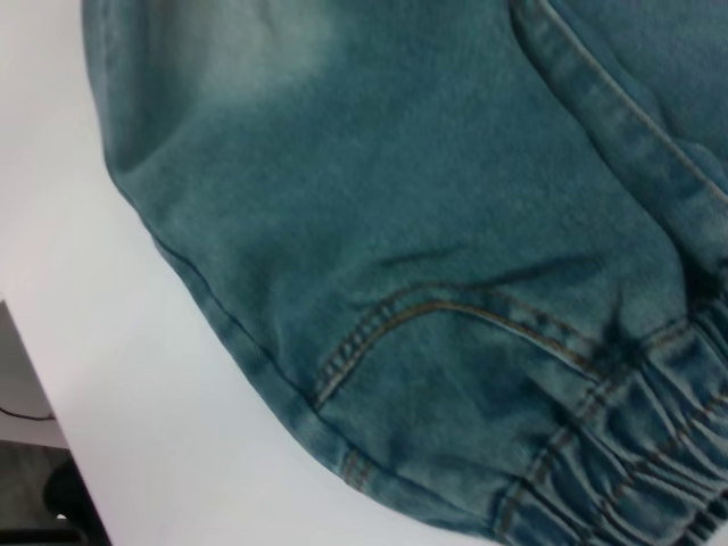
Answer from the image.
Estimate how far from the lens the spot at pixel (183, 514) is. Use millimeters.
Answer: The camera is 277 millimeters from the spot at pixel (183, 514).
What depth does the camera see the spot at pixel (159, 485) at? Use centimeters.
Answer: About 29 centimeters.
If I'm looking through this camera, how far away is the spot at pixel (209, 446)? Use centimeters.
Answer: 28 centimeters or so.
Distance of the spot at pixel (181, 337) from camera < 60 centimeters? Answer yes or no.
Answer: yes
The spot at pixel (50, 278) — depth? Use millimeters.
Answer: 341 millimeters from the camera.
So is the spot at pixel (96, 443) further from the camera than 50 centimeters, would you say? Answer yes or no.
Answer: no
